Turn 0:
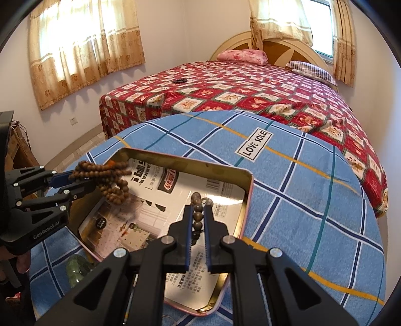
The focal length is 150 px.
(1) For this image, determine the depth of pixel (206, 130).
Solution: Approx. 0.293m
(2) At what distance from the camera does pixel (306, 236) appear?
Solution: Approx. 0.135m
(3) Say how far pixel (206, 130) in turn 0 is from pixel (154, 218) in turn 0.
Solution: Approx. 0.193m
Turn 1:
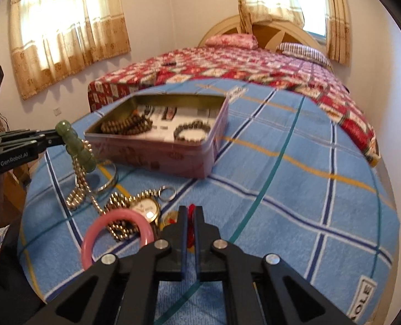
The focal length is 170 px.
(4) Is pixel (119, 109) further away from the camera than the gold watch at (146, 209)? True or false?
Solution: True
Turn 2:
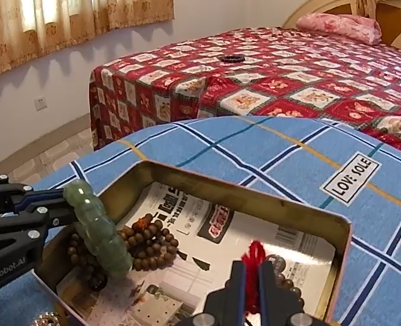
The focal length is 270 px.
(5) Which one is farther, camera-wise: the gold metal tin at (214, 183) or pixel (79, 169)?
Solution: Pixel (79, 169)
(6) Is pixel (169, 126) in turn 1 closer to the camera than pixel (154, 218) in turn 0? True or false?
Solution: False
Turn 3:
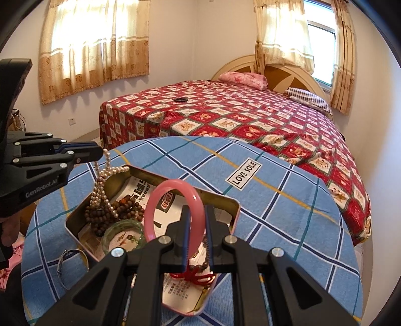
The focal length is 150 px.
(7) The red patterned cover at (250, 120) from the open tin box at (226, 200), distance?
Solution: Approx. 0.461m
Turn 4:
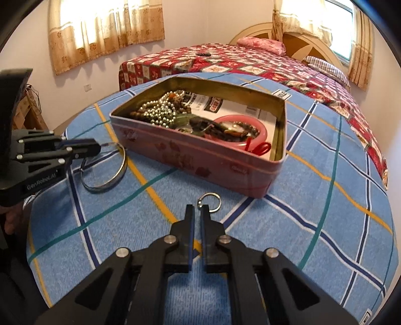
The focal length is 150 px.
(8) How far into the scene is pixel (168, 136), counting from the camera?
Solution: Approx. 0.132m
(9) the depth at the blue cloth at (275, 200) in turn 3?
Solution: Approx. 0.241m
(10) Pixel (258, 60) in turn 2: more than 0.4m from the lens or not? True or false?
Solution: True
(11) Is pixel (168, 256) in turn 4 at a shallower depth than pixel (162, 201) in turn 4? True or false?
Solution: True
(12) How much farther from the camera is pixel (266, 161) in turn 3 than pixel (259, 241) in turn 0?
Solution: 0.175m
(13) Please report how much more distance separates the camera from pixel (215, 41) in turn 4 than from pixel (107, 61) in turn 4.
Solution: Approx. 0.674m
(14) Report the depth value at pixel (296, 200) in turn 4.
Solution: Approx. 0.127m
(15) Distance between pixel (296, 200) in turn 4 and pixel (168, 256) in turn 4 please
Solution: Approx. 0.128m
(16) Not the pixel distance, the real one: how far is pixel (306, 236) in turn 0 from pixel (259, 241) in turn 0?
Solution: Approx. 0.061m
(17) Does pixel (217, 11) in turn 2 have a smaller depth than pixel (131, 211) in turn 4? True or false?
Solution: False
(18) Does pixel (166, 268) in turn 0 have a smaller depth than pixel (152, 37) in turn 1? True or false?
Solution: True
